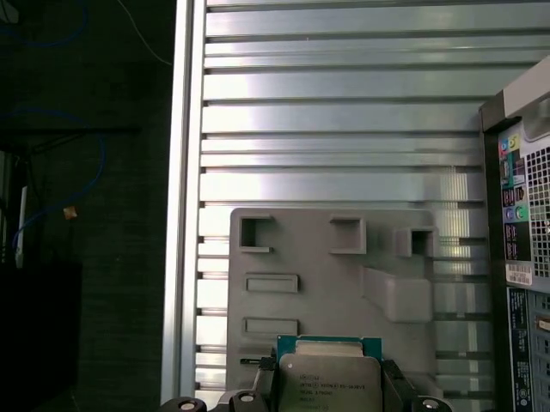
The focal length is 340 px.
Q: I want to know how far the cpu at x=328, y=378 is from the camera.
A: 13.6 cm
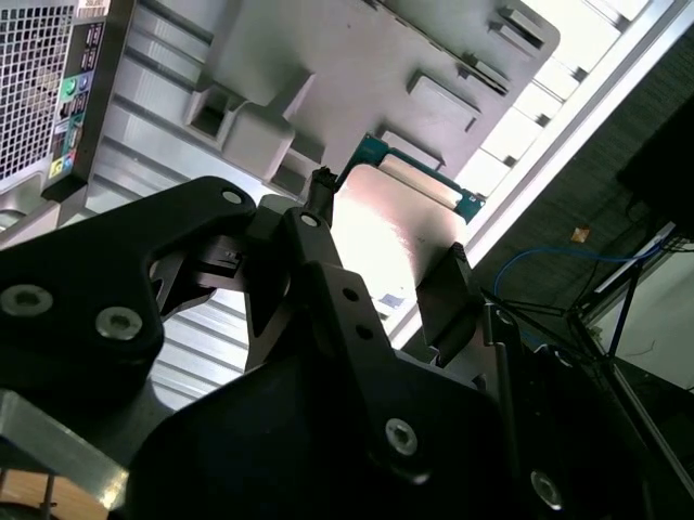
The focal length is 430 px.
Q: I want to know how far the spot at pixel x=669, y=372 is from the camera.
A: 144.4 cm
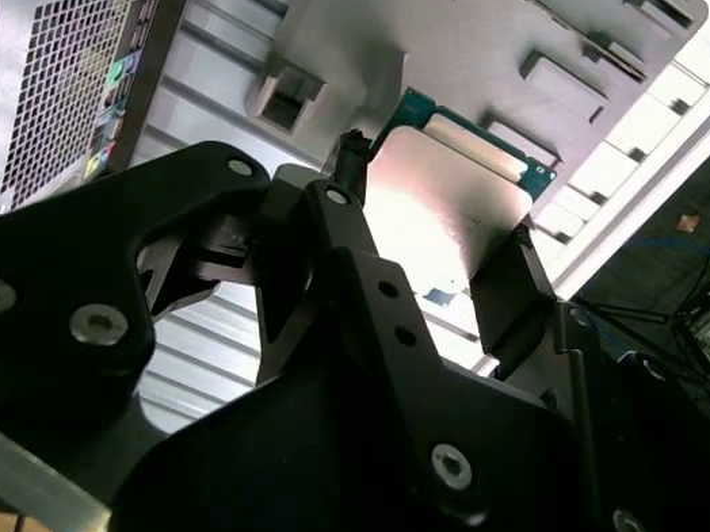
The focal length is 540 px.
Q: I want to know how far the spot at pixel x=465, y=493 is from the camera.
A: 6.4 cm
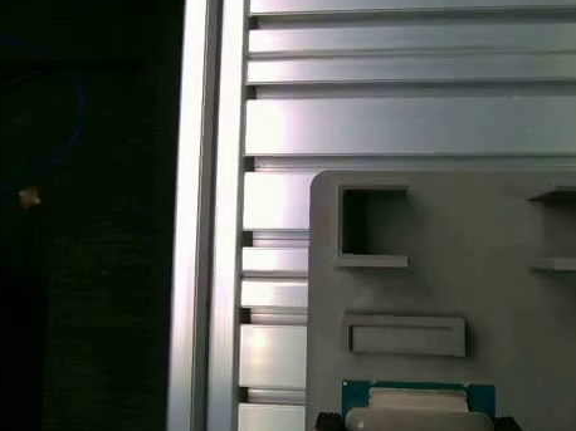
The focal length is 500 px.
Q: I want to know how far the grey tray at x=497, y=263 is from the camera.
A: 24.4 cm
